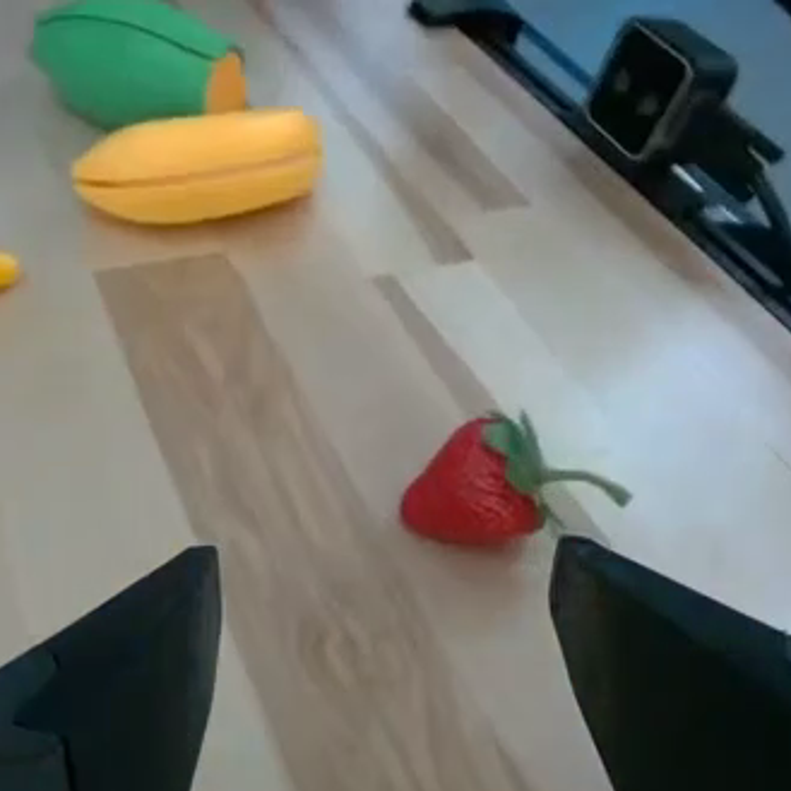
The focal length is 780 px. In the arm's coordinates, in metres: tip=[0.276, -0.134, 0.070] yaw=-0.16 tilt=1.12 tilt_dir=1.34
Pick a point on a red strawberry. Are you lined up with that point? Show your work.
Red strawberry: at (479, 489)
Where the gripper would land, going straight down: (309, 776)
Error right in the picture ≈ 0.038 m
Error up in the picture ≈ 0.061 m
Picture right, in the arm's axes = (cos(yaw), sin(yaw)) = (cos(-0.16), sin(-0.16)) = (0.987, -0.159)
Picture up, in the arm's axes = (-sin(yaw), cos(yaw)) = (0.159, 0.987)
Move = error right * picture right + error up * picture up = 0.038 * (0.987, -0.159) + 0.061 * (0.159, 0.987) = (0.047, 0.054) m
New position = tip + move = (0.276, -0.134) + (0.047, 0.054) = (0.323, -0.080) m
Distance to move = sqrt(0.047^2 + 0.054^2) = 0.072 m
Lined up (within 0.02 m)? 0.072 >= 0.02, so no
